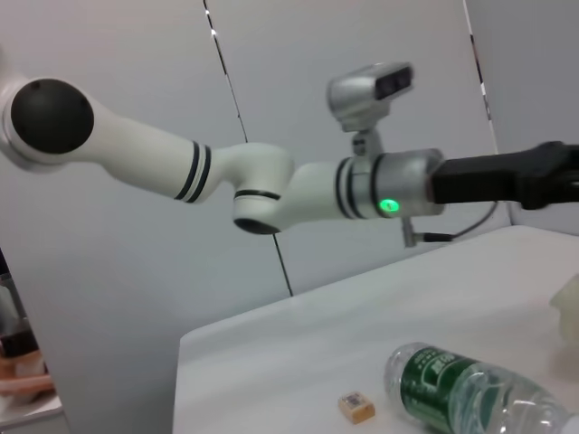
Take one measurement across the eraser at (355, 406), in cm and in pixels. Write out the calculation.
Actual size ≈ 2.7 cm
Edge pixels: (343, 413), (369, 400)
Apparent size = √((369 - 343)² + (413 - 400)²) = 29 px
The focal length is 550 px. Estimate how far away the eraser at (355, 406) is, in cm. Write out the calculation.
Distance from the camera = focal length × actual size / apparent size = 550 × 2.7 / 29 = 51.2 cm
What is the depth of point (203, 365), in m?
0.707
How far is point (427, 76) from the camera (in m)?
0.892
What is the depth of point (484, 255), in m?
0.836
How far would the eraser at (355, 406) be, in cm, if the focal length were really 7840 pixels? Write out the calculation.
Distance from the camera = focal length × actual size / apparent size = 7840 × 2.7 / 29 = 729.9 cm
